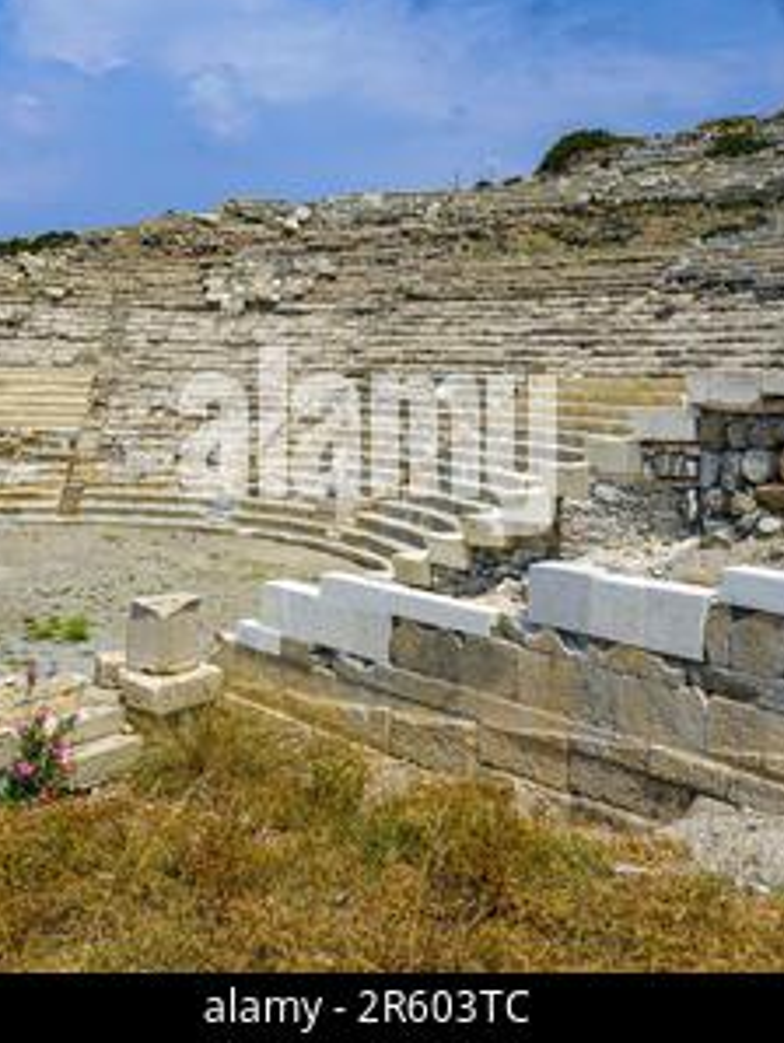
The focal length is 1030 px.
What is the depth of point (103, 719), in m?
5.895
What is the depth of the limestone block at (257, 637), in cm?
703.5
